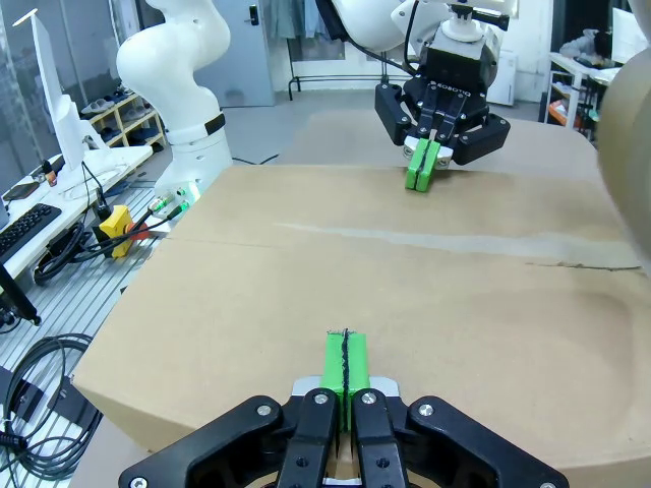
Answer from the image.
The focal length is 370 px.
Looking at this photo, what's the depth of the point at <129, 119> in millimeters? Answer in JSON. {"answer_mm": 2915}
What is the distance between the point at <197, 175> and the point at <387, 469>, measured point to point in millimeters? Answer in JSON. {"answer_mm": 682}
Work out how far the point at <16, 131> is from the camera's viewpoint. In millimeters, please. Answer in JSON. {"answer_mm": 2120}
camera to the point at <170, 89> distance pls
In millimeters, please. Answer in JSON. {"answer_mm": 543}
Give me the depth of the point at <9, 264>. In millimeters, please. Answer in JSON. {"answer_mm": 635}
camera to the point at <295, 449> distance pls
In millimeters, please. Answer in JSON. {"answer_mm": 79}
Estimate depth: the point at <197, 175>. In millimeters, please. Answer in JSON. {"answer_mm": 679}
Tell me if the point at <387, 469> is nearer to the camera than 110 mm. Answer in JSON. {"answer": true}
